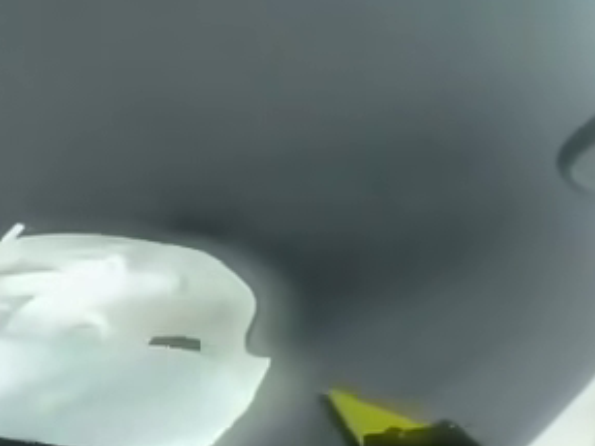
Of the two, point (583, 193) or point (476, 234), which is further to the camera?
point (583, 193)

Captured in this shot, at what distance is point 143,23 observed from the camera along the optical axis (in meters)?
0.16

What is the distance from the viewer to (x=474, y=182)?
0.802 ft

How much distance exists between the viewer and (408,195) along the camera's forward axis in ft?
0.73

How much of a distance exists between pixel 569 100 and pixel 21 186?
37.5cm

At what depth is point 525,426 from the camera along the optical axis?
0.976 feet

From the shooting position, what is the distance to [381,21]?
0.21m

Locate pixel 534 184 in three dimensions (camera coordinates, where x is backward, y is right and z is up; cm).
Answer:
(-27.3, 16.7, 2.7)

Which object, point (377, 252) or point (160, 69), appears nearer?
point (160, 69)

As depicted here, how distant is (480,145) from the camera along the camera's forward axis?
24.6cm

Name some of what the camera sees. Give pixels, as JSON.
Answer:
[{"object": "shoe", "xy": [50, 341]}]

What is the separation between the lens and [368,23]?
209mm

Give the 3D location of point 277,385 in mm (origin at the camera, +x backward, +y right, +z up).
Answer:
(-197, -8, -76)

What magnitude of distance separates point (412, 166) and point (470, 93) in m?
0.07

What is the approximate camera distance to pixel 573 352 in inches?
12.60

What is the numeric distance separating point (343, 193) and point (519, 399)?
8.95 inches

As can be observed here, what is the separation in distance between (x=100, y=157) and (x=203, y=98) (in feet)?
0.16

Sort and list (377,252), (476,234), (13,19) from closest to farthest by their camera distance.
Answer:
(13,19), (377,252), (476,234)
